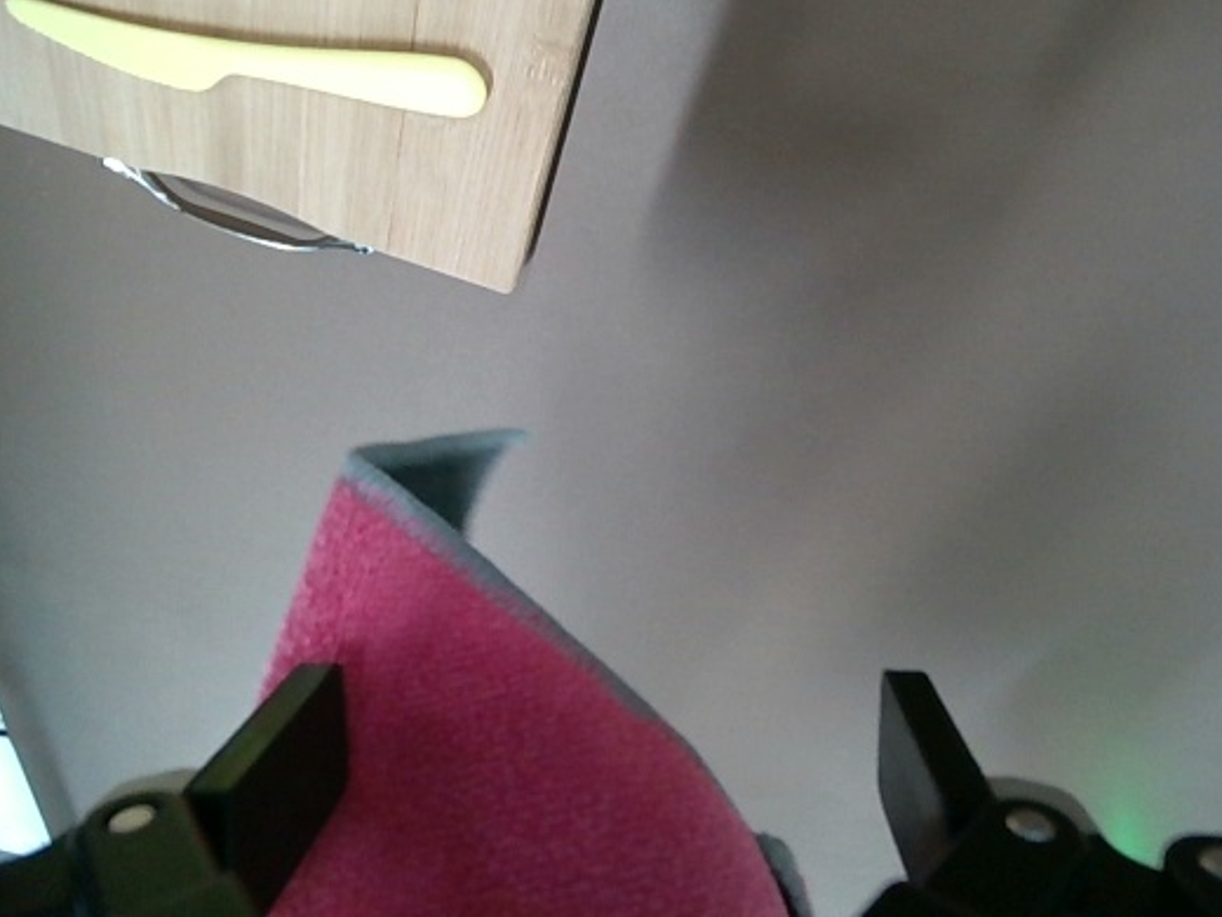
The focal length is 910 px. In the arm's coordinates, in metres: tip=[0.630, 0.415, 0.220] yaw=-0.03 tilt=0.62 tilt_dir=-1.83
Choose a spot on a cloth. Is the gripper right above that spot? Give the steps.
Cloth: pixel (513, 777)
Spot straight below the gripper: (740, 123)
Gap right in the picture ~ -0.012 m
Gap up in the picture ~ 0.010 m (measured in the arm's xy plane; from this camera angle, the point appears below the landing spot)
Picture right, in the arm's axes = (cos(yaw), sin(yaw)) = (cos(-0.03), sin(-0.03)) = (1.000, -0.030)
Picture up, in the arm's axes = (-sin(yaw), cos(yaw)) = (0.030, 1.000)
Move = gap right * picture right + gap up * picture up = -0.012 * (1.000, -0.030) + 0.010 * (0.030, 1.000) = (-0.012, 0.010) m
Target = tip + move = (0.630, 0.415) + (-0.012, 0.010) = (0.618, 0.425) m
Distance to move = sqrt((-0.012)**2 + 0.010**2) = 0.016 m
Lined up (within 0.02 m)? 0.016 < 0.02, so yes
